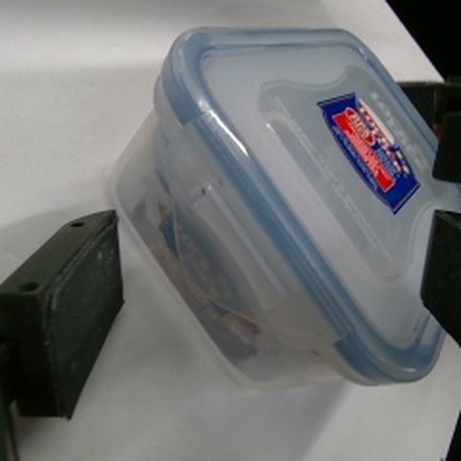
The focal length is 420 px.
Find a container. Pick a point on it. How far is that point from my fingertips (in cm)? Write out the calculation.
Where the fingertips would meet: at (266, 258), depth ~ 11.4 cm
Container: at (285, 193), depth ~ 8.6 cm
Forward = object depth - fingertip depth = 8.6 - 11.4 = -2.8 cm
Right of the fingertips ~ 0.2 cm
Down from the fingertips ~ -1.5 cm
Distance = sqrt(forward**2 + right**2 + down**2) = sqrt((-2.8)**2 + 0.2**2 + (-1.5)**2) = 3.2 cm
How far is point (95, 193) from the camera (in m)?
0.122
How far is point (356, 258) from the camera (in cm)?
9.2
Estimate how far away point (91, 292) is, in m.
0.082
